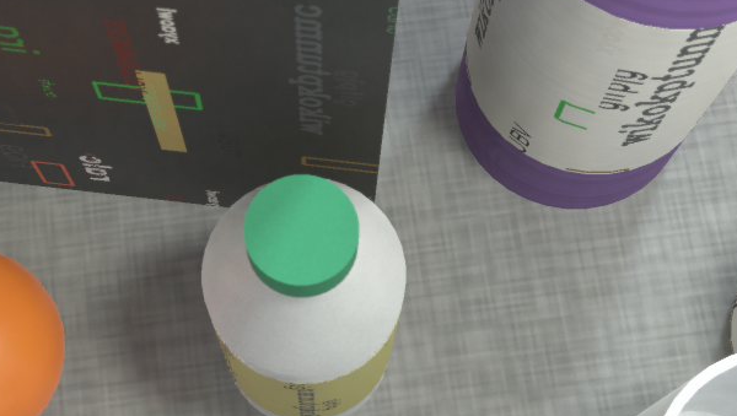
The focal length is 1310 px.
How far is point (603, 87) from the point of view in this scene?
0.387 m

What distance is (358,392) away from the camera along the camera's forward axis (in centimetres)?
42.8

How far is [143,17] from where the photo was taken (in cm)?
33.8

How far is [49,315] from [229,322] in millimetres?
92

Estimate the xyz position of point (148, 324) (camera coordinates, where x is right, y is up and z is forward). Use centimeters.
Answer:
(-8.0, -4.3, 47.4)

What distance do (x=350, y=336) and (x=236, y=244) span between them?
41mm

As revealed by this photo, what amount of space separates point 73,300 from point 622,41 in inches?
8.97

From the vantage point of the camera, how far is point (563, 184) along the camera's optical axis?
469 mm

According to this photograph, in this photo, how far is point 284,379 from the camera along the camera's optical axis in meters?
0.380

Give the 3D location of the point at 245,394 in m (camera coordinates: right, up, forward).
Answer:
(-0.043, -0.065, 0.457)

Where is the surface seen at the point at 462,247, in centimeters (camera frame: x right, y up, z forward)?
(3.5, -1.5, 48.7)

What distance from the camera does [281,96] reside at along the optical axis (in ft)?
1.244

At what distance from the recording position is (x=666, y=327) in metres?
0.481

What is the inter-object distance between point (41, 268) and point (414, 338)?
0.460ft

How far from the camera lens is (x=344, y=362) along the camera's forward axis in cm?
37.0

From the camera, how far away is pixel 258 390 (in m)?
0.418
